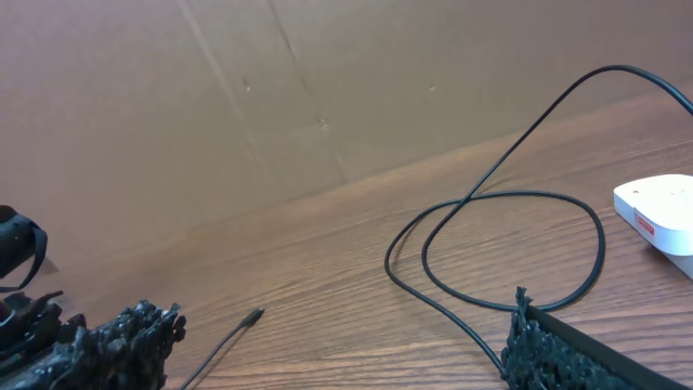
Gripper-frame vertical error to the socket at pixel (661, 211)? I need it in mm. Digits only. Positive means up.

-49

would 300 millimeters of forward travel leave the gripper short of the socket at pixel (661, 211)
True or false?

false

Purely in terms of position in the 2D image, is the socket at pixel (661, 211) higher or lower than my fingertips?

higher

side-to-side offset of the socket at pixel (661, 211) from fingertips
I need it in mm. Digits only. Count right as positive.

235

